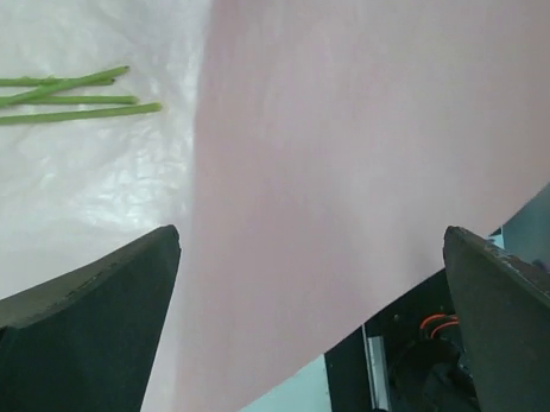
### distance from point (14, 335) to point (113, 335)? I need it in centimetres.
3.5

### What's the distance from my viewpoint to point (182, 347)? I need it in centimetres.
38.1

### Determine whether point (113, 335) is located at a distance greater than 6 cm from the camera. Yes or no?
yes

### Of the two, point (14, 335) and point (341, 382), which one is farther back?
point (341, 382)

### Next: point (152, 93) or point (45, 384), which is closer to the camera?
point (45, 384)

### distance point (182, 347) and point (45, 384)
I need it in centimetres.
31.2

